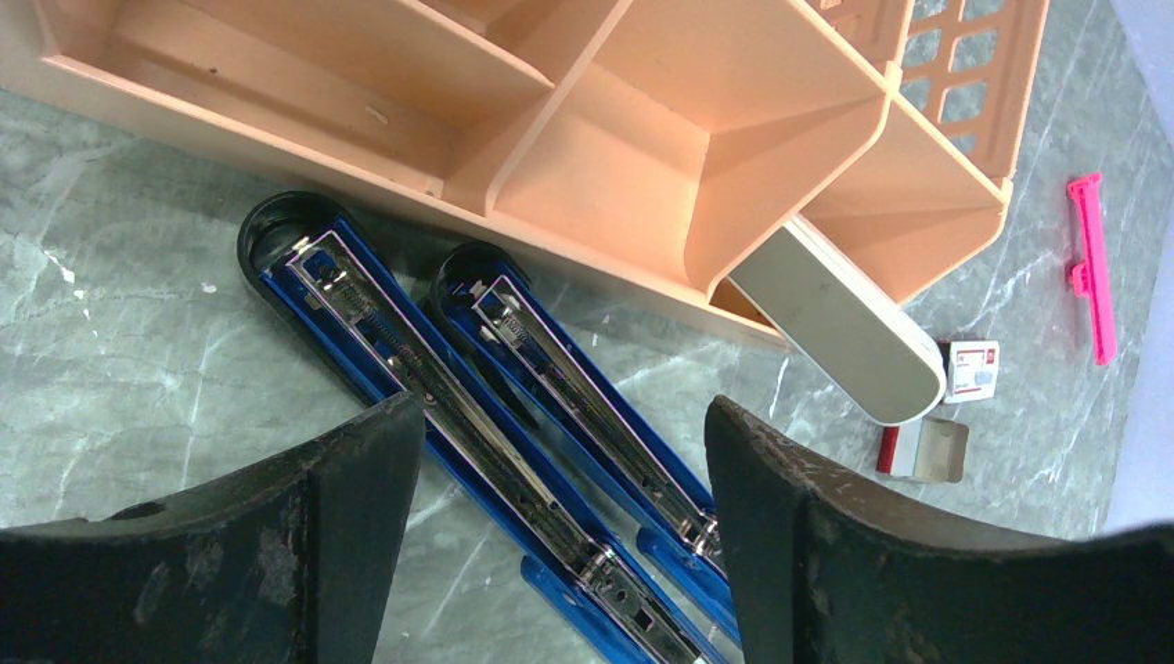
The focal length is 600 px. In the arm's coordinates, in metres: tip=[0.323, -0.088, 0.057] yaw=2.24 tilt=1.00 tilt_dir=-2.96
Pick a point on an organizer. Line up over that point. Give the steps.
Organizer: pixel (613, 134)
Where the gripper would land: (498, 389)
Gap right in the image ≈ 0.032 m
Gap up in the image ≈ 0.076 m
Image right, in the arm's axes = (cos(yaw), sin(yaw)) = (cos(2.24), sin(2.24)) = (-0.620, 0.784)
Image up, in the arm's axes = (-sin(yaw), cos(yaw)) = (-0.784, -0.620)
Move = gap right × image right + gap up × image up = 0.032 × (-0.620, 0.784) + 0.076 × (-0.784, -0.620) = (-0.079, -0.022) m
Goal = tip + move = (0.323, -0.088) + (-0.079, -0.022) = (0.244, -0.110) m
Length of the move = √((-0.079)² + (-0.022)²) = 0.082 m
Lined up before the move (within 0.02 m)? 0.082 ≥ 0.02, so no
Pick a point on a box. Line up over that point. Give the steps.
Box: pixel (972, 356)
Where the gripper would land: (498, 389)
Gap right in the image ≈ 0.332 m
Gap up in the image ≈ -0.005 m, after correcting for the viewing angle (in raw pixels, the point is above the landing spot)
Image right, in the arm's axes = (cos(yaw), sin(yaw)) = (cos(2.24), sin(2.24)) = (-0.620, 0.784)
Image up, in the arm's axes = (-sin(yaw), cos(yaw)) = (-0.784, -0.620)
Move = gap right × image right + gap up × image up = 0.332 × (-0.620, 0.784) + (-0.005) × (-0.784, -0.620) = (-0.202, 0.263) m
Goal = tip + move = (0.323, -0.088) + (-0.202, 0.263) = (0.121, 0.175) m
Length of the move = √((-0.202)² + 0.263²) = 0.332 m
Lined up before the move (within 0.02 m)? 0.332 ≥ 0.02, so no
